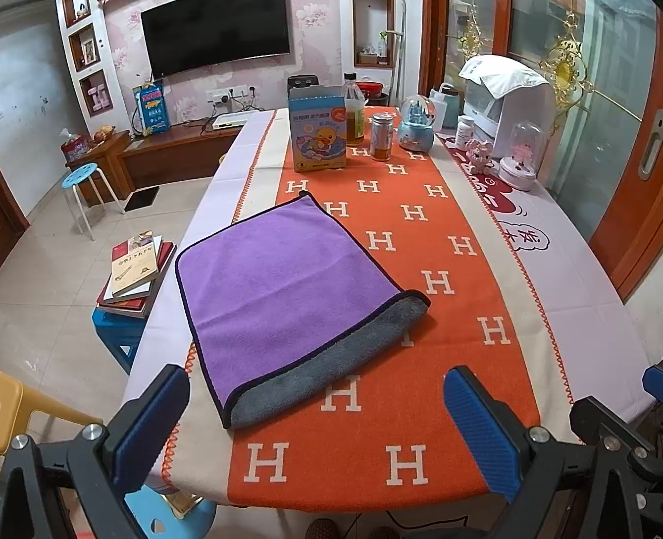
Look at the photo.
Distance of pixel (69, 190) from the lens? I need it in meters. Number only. 2.182
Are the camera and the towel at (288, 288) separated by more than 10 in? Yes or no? Yes.
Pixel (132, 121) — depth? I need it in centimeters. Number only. 200.0
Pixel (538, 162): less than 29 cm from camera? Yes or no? No.
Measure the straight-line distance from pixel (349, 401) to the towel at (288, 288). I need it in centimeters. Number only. 18.5
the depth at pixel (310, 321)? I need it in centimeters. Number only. 39.8
